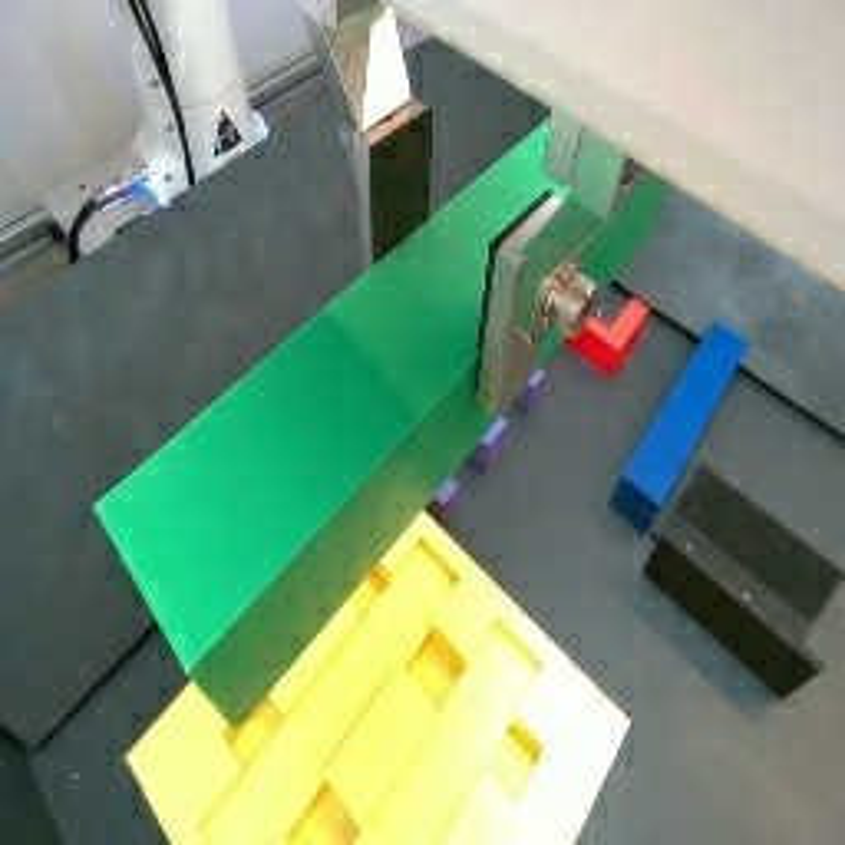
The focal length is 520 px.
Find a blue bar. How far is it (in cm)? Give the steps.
Position in the image: (678, 434)
Opposite edges: (626, 517), (731, 334)
Span in pixels = √((731 - 626)² + (517 - 334)²) = 211 px
Real span ≈ 20.0 cm
Depth = focal length · real span / span in pixels = 520 · 20.0 / 211 = 49.3 cm
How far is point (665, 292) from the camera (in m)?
0.590
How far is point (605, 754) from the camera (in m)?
0.325
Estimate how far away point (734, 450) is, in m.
0.503
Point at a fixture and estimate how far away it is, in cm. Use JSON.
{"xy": [744, 566], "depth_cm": 43.6}
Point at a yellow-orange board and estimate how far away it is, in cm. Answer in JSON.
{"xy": [397, 711], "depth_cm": 33.7}
